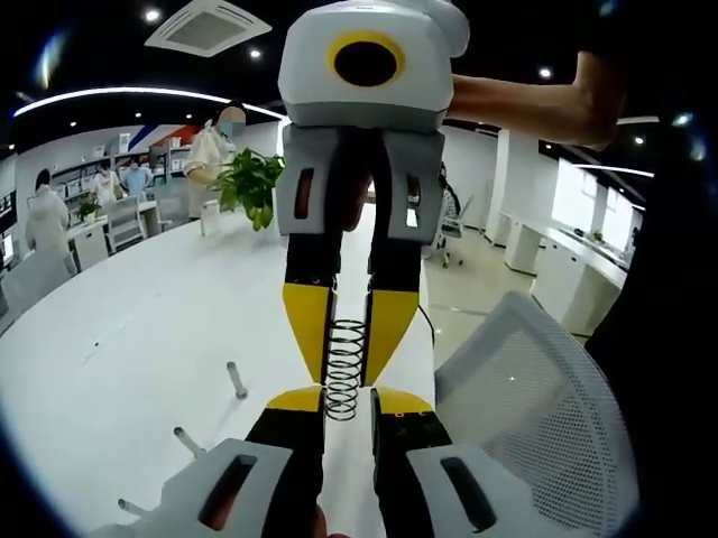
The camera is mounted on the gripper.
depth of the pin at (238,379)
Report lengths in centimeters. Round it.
The depth is 24 cm.
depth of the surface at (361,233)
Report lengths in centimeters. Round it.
The depth is 99 cm.
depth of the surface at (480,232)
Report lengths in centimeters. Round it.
The depth is 512 cm.
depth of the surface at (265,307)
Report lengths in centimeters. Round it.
The depth is 44 cm.
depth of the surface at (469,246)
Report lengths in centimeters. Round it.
The depth is 413 cm.
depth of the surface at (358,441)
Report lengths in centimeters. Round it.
The depth is 22 cm.
